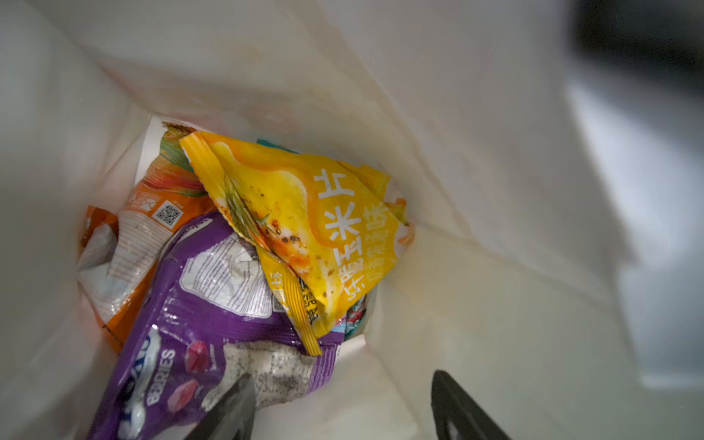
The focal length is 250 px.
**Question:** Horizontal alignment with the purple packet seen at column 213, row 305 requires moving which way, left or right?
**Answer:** The purple packet seen at column 213, row 305 is positioned to the gripper's left.

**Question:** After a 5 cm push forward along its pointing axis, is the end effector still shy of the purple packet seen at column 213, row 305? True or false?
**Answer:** false

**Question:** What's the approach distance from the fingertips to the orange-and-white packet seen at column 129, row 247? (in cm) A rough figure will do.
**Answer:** Only counting the approach direction, the orange-and-white packet seen at column 129, row 247 is forward of the fingertip plane by 5 cm.

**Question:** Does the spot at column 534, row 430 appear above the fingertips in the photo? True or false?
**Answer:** False.

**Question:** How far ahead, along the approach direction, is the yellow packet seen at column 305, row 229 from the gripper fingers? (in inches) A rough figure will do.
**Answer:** Along the tool axis, the yellow packet seen at column 305, row 229 sits beyond the tool tip by 2 in.

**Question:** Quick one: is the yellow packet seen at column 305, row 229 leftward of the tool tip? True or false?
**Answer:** true

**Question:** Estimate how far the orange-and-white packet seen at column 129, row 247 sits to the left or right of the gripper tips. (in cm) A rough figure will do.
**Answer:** With respect to the gripper tips, the lateral displacement of the orange-and-white packet seen at column 129, row 247 is 11 cm left.

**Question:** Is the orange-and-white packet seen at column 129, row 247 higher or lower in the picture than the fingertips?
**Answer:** The orange-and-white packet seen at column 129, row 247 is higher in the picture.

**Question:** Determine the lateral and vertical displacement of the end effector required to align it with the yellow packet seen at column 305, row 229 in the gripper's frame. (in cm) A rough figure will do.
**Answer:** The sideways and vertical offset from the gripper's axis to the yellow packet seen at column 305, row 229 is 2 cm left and 3 cm up.

